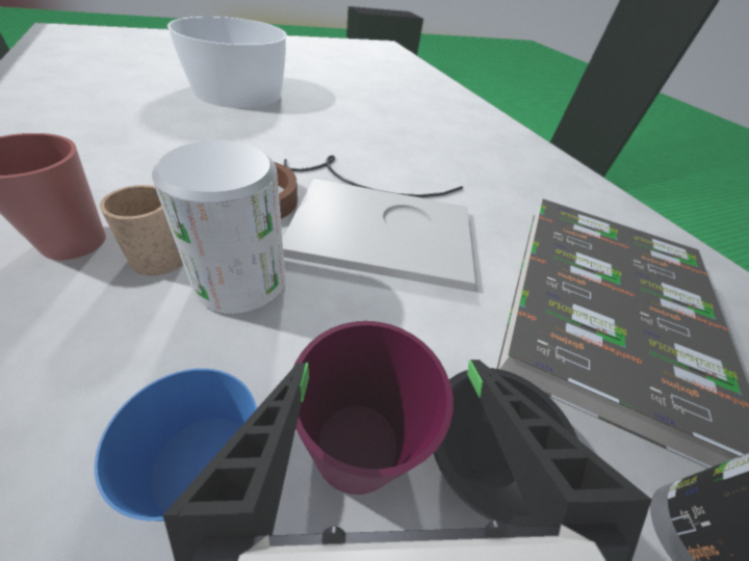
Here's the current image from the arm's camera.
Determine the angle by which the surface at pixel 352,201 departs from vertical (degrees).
90 degrees
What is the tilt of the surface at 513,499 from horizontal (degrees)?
39 degrees
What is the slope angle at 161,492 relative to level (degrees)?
0 degrees
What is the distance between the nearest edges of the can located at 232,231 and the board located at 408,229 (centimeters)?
0.7 cm
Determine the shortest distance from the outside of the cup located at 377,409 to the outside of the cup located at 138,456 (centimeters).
1.9 cm
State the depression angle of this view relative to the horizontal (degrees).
45 degrees
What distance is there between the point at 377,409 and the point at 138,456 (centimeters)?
13.4 cm
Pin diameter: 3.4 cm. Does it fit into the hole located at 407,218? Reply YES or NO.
YES
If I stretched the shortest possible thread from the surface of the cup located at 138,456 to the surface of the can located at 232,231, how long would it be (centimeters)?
7.4 cm
